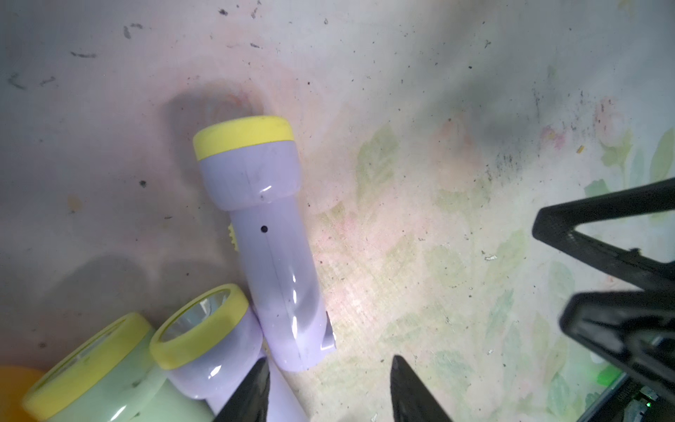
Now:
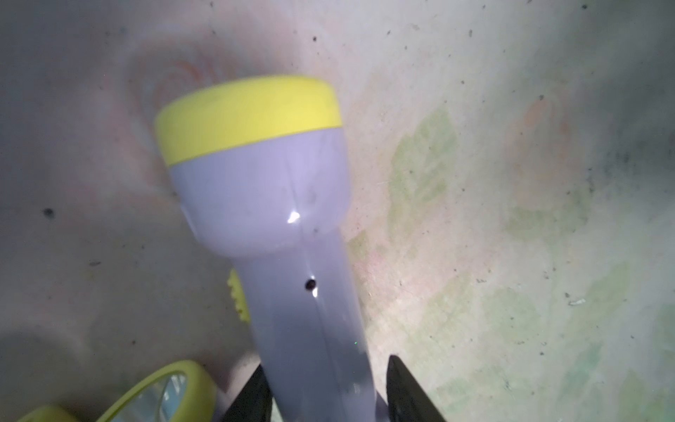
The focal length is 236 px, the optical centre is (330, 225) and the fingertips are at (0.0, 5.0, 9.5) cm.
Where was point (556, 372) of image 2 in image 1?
[482, 312]
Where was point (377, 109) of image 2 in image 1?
[347, 124]
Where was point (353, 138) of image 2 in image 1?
[333, 142]
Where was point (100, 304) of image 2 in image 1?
[168, 245]
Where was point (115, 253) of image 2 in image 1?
[181, 211]
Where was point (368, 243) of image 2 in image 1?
[344, 210]
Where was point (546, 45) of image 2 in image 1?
[449, 88]
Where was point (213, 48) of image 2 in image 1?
[249, 87]
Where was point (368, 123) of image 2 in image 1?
[342, 133]
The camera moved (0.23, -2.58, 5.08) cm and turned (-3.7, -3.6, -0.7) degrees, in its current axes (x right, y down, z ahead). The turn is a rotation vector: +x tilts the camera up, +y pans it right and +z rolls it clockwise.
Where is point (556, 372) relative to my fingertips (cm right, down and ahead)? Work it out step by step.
In image 1: (482, 312)
Lens distortion: small
Without the rotation = (482, 312) rotated by (3.7, 3.6, 0.7) degrees = (499, 300)
Parallax in y = 300 - 372 = -72 px
Pixels from centre = 300 - 225 = 75 px
Depth = (focal length * move down - pixels from centre * move ahead) / parallax = (236 * (-2.58) - 75 * 5.08) / (-72) = (-608.88 - 381) / (-72) = -989.88 / (-72) = 13.7 cm
Right of the camera: about 13.2 cm
Down from the camera: about 7.9 cm
From the fingertips = (right, down, depth) - fingertips = (13.2, 7.9, 13.7) - (0.0, 5.0, 9.5) = (13.2, 2.9, 4.2) cm
Between the fingers? no
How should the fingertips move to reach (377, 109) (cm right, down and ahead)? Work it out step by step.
In image 1: (347, 124)
Lens distortion: small
Without the rotation = (347, 124) rotated by (3.7, 3.6, 0.7) degrees = (364, 105)
Parallax in x = 364 - 377 = -13 px
Pixels from centre = 364 - 330 = 34 px
Depth = (focal length * move right - pixels from centre * move ahead) / parallax = (236 * 0.23 - 34 * 5.08) / (-13) = (54.28 - 172.72) / (-13) = -118.44 / (-13) = 9.1 cm
Right of the camera: about 1.8 cm
Down from the camera: about -4.2 cm
From the fingertips = (right, down, depth) - fingertips = (1.8, -4.2, 9.1) - (0.0, 5.0, 9.5) = (1.8, -9.2, -0.4) cm
Between the fingers? no
